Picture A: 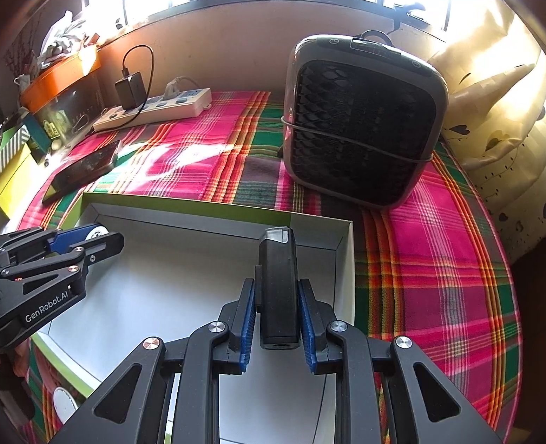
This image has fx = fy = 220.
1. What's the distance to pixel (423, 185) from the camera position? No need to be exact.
208mm
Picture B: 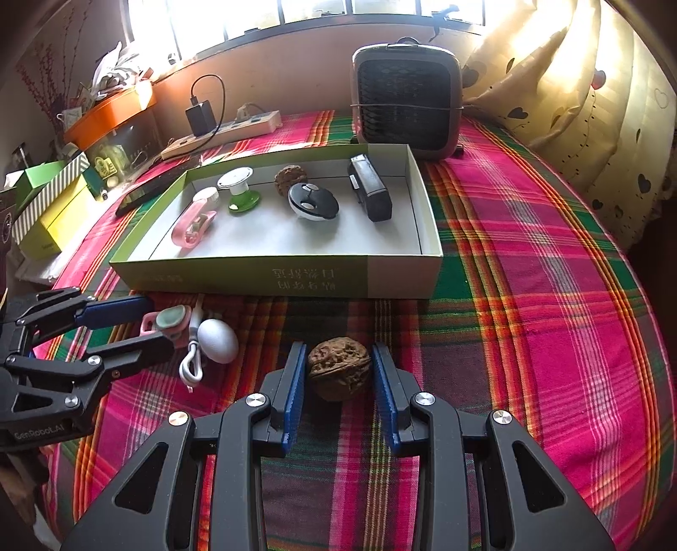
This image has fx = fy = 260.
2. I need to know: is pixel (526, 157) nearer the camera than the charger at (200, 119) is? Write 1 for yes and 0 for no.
1
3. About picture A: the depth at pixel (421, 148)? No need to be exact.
113mm
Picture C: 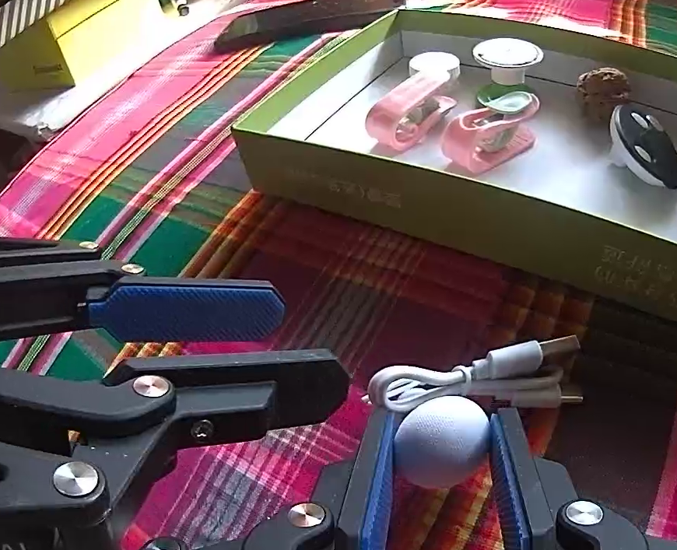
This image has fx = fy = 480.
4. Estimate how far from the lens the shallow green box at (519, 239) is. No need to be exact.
147mm
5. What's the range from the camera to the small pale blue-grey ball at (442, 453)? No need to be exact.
104mm
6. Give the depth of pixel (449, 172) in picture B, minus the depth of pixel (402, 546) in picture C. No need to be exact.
122mm
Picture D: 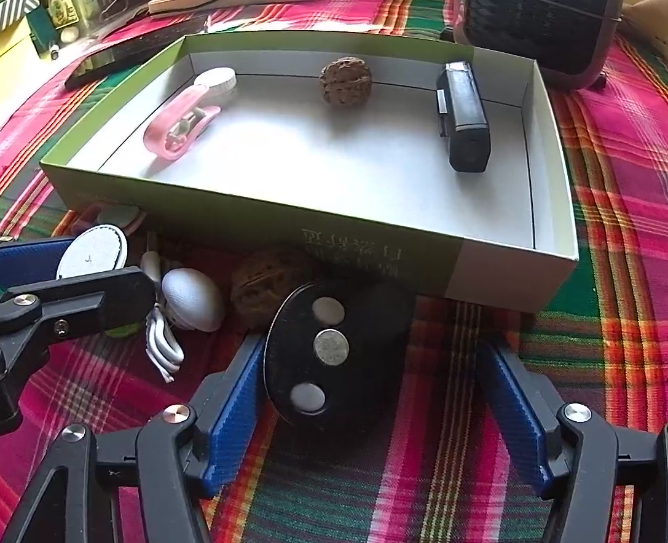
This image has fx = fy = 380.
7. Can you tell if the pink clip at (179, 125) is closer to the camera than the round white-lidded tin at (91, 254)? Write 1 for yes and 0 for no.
0
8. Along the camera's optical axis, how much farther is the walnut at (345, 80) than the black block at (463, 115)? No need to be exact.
32mm
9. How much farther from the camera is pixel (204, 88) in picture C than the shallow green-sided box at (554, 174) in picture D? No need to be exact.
199mm
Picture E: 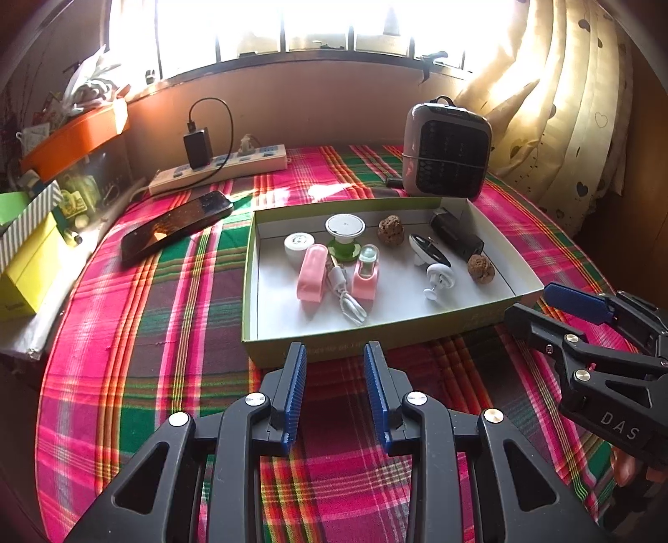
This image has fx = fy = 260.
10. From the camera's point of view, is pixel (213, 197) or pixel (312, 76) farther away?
pixel (312, 76)
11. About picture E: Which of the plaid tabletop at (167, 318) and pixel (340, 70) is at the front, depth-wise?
the plaid tabletop at (167, 318)
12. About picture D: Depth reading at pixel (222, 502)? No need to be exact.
100mm
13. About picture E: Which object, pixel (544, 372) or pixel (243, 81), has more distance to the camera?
pixel (243, 81)
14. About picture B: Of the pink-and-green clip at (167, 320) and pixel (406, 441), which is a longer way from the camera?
the pink-and-green clip at (167, 320)
